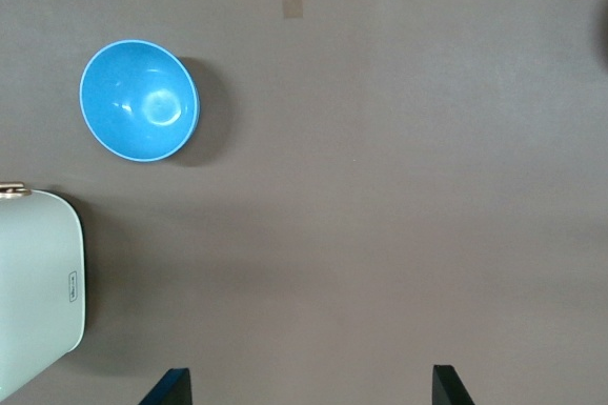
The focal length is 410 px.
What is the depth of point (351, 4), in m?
0.490
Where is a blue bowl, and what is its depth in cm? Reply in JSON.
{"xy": [139, 97], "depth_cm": 50.2}
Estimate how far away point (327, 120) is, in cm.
51.9
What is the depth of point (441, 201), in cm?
54.0
